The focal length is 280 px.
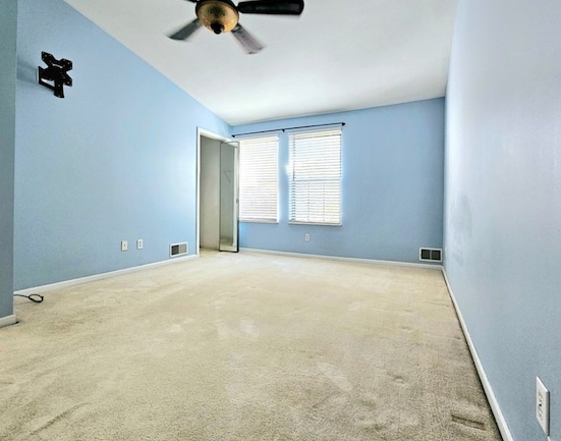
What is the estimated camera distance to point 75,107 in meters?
3.27

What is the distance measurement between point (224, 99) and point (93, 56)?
1.82 m

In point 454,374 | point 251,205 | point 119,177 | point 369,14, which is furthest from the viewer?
point 251,205

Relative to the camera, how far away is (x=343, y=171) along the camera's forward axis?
4694mm

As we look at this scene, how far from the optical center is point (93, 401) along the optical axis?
136 cm

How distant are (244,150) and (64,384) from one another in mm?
4777

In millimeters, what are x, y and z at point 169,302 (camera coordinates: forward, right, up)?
(2709, -1013, -753)

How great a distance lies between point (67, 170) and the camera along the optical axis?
323 centimetres

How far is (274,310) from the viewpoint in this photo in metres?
2.49

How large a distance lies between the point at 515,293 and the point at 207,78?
436cm

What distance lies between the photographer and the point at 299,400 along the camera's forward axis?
1.31 metres

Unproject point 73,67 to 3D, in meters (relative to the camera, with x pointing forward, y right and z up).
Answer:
(3.23, -2.29, 1.72)

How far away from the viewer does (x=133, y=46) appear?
3.64 meters

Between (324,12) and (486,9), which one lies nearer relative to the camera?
(486,9)

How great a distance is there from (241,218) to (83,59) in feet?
11.1

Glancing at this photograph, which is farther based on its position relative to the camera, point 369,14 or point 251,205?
point 251,205

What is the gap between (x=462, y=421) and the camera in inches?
45.5

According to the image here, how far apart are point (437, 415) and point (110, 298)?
9.30ft

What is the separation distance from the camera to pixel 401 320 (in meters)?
2.23

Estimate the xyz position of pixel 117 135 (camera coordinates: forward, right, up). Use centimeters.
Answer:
(371, -207, 110)

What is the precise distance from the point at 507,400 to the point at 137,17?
428cm

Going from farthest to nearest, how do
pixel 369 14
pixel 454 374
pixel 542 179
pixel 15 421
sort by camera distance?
pixel 369 14 → pixel 454 374 → pixel 15 421 → pixel 542 179
